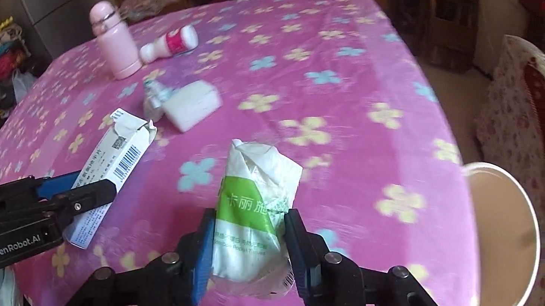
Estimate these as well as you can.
Question: Is it false that the green-and-white tissue pack is bigger than the pink flask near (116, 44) in real life? Format: JSON
Answer: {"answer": "yes"}

Question: Imagine arms parked at each side of the frame. Which arm, left or right, would need to stretch less to reach the pink flask? Format: JSON
Answer: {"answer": "left"}

Question: To narrow the gap between the green-and-white tissue pack and the pink flask by nudging only the pink flask, which side of the pink flask do you touch, left or right, in the camera's view? Format: JSON
Answer: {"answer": "left"}

Question: Comparing the pink flask with the green-and-white tissue pack, is it an error to call the pink flask the smaller one? Format: JSON
Answer: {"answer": "yes"}

Question: If both were identical tools, which would look larger to this wrist camera, the pink flask or the green-and-white tissue pack? Format: JSON
Answer: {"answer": "the green-and-white tissue pack"}

Question: Suppose the lens faces south horizontally: is the small white-and-pink bottle near (181, 40) more to the west or east of the image centre? Format: JSON
Answer: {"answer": "east"}

